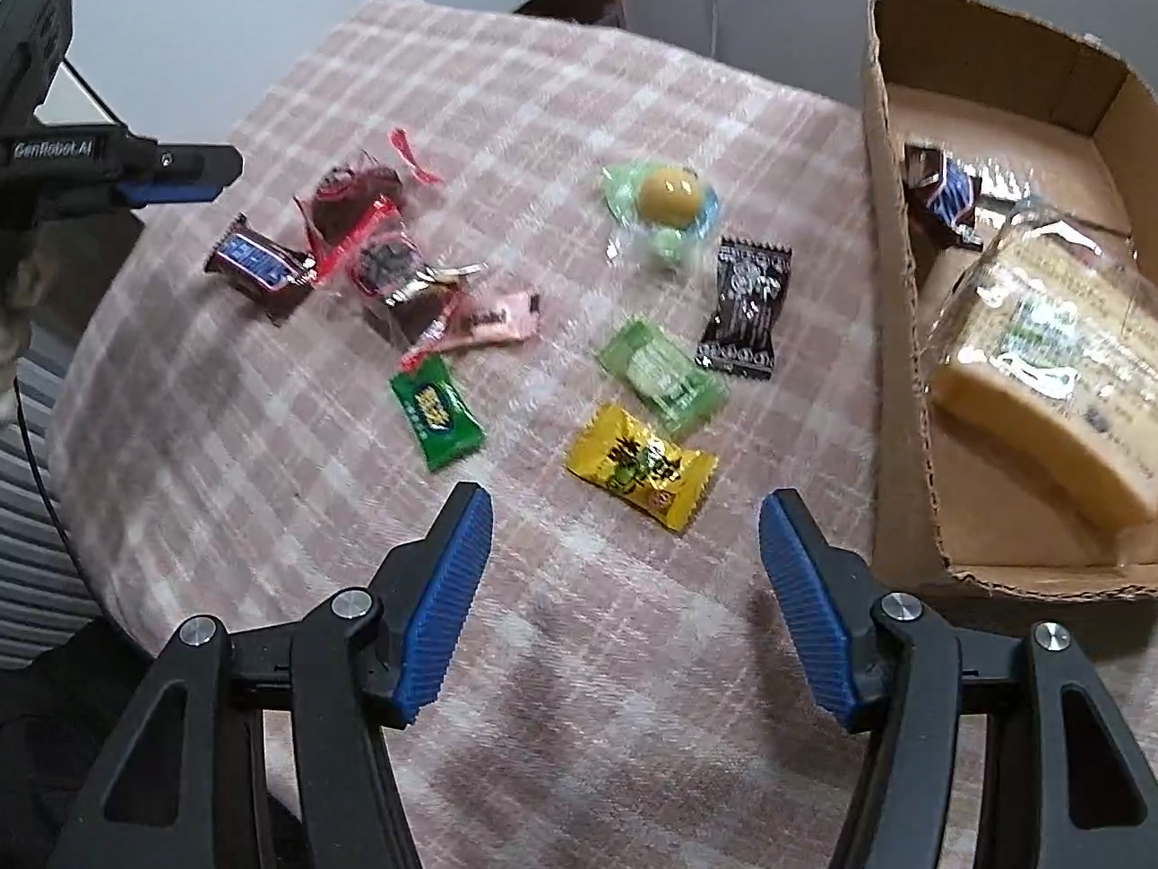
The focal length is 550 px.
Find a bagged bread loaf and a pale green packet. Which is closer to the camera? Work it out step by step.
Bagged bread loaf: at (1058, 364), depth ≈ 14.0 cm
Pale green packet: at (663, 378), depth ≈ 19.6 cm
Compare the depths: 14.0 < 19.6
Answer: bagged bread loaf
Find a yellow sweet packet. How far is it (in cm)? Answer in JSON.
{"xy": [641, 467], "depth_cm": 17.9}
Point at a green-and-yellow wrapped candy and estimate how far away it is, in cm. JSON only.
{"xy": [663, 207], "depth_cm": 21.6}
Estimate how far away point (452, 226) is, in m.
0.243
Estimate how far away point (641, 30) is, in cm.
74.5
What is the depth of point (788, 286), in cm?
20.7
